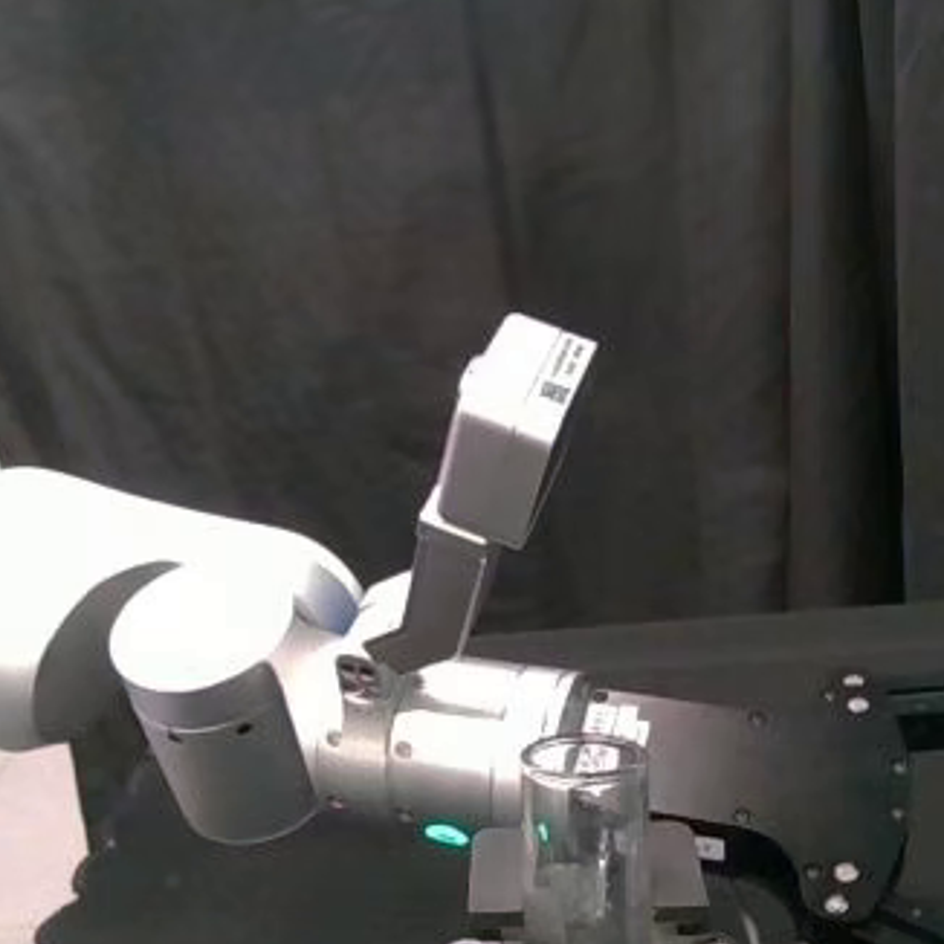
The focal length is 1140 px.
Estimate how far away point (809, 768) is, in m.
0.32
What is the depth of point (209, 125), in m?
1.20
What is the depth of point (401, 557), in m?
1.31
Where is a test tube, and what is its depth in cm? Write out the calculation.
Pixel: (583, 861)
Opposite edges: (525, 916), (653, 912)
Span in pixels = sqrt((653 - 525)^2 + (916 - 912)^2) = 128 px
True span ≈ 1.6 cm
Distance = focal length * true span / span in pixels = 1140 * 1.6 / 128 = 14.2 cm
